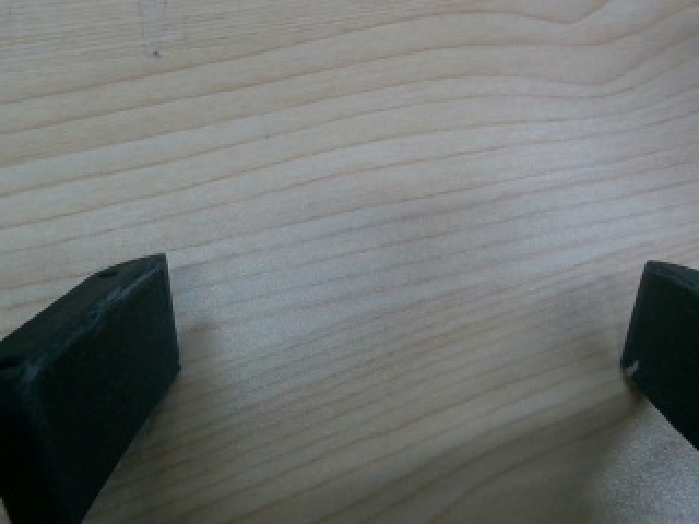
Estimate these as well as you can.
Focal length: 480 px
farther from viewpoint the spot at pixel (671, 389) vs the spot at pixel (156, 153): the spot at pixel (156, 153)
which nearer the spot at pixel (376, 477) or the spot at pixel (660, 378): the spot at pixel (660, 378)
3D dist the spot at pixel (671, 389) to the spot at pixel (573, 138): 84 mm
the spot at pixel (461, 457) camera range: 115 mm
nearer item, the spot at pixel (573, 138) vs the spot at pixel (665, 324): the spot at pixel (665, 324)
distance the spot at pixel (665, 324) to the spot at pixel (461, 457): 55 mm
